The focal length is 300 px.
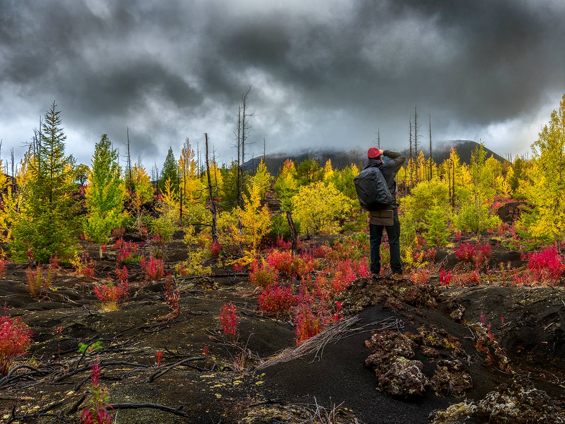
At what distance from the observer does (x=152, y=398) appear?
2010 millimetres

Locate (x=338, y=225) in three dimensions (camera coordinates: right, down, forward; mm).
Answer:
(3879, 966, 20641)

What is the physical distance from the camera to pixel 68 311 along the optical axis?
216 inches

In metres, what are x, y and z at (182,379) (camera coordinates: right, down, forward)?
(-0.81, 1.36, 2.40)

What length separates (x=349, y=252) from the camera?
1131cm

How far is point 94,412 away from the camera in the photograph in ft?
4.66

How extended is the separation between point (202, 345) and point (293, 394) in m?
1.84

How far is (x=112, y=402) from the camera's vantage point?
1.95 m

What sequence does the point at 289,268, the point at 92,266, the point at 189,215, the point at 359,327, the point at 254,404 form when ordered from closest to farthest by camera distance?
1. the point at 254,404
2. the point at 359,327
3. the point at 289,268
4. the point at 92,266
5. the point at 189,215

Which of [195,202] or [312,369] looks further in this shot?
[195,202]

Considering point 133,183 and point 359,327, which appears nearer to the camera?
point 359,327

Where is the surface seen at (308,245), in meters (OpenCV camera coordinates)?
(1.18, 1.50, 13.45)

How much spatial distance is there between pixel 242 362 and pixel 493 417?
2217 mm

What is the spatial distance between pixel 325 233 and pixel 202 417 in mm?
18296

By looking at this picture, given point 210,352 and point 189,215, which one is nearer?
point 210,352

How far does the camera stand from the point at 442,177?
128 feet

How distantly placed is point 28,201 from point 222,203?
1616 cm

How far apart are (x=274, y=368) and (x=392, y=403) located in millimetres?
1046

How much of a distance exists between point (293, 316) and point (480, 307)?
300cm

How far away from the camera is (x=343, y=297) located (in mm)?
4340

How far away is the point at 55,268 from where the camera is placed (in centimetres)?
977

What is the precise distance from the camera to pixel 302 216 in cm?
1948

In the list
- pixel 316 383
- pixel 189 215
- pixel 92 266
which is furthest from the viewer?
pixel 189 215
